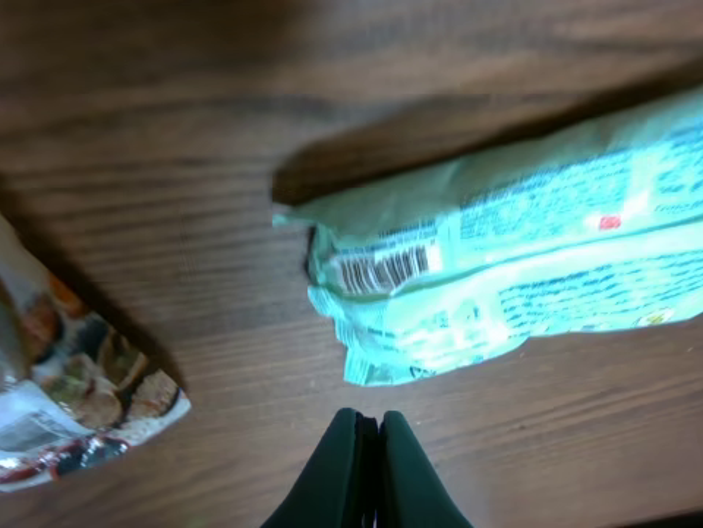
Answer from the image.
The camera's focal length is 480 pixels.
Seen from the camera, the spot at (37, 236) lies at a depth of 13cm.
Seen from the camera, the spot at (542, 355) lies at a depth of 19cm.
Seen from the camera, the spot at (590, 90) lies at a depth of 12cm.
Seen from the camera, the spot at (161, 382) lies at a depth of 15cm.
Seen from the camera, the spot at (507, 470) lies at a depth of 26cm.
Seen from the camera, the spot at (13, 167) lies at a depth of 11cm.
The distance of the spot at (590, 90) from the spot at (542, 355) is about 11cm.
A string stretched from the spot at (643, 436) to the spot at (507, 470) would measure 8cm.
